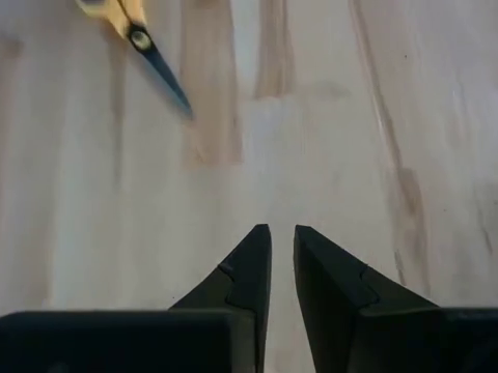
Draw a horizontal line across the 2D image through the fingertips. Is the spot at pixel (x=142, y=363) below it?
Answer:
Yep.
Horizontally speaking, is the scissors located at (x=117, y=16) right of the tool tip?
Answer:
Nope.
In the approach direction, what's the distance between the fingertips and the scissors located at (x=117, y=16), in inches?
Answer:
About 7.9 in.
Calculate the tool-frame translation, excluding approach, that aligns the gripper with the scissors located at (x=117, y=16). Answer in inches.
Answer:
Left 4.8 in / up 3.5 in.
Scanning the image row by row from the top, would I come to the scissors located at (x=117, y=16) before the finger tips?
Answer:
Yep.
